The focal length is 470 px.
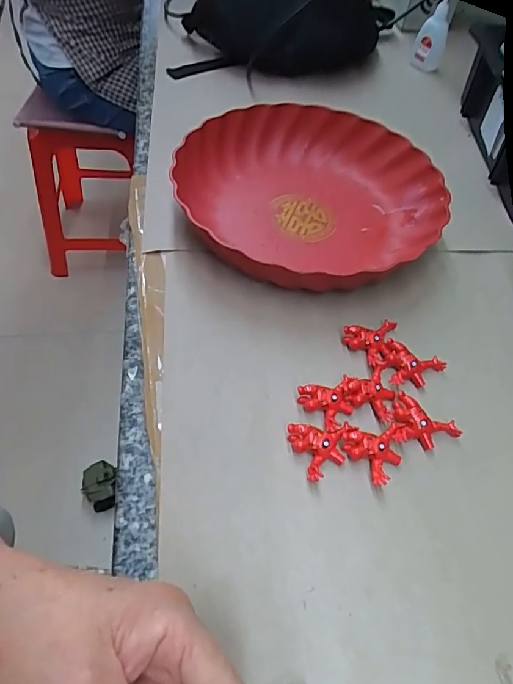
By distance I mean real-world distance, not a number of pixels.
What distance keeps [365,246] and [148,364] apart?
23.2cm

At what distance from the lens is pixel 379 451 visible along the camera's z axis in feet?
1.029

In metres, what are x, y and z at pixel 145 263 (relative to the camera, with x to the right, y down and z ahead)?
(-0.098, -0.069, 0.415)

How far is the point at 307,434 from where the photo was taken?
1.029 feet

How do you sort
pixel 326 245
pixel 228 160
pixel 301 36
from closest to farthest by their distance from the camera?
pixel 326 245 → pixel 228 160 → pixel 301 36

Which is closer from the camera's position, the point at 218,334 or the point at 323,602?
the point at 323,602

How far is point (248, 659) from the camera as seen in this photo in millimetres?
248

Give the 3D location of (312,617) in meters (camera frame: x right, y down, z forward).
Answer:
(0.030, 0.150, 0.258)

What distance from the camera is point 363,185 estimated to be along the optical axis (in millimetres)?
511

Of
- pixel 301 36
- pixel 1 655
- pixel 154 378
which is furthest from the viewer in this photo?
pixel 301 36

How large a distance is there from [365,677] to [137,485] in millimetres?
168

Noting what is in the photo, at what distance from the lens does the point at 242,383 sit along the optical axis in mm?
351

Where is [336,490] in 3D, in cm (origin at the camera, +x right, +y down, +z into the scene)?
(5.2, 9.6, 30.7)

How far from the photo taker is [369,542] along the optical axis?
0.942ft

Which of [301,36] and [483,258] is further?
[301,36]

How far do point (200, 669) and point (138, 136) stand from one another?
20.73 inches

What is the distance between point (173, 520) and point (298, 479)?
8.4cm

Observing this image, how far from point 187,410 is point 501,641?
0.750 ft

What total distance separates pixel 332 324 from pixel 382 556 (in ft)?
0.581

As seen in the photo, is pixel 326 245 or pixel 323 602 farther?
pixel 326 245

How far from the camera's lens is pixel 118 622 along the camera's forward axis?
0.587 ft

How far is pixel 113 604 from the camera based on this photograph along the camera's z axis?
18.2 centimetres

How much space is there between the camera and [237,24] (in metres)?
0.639
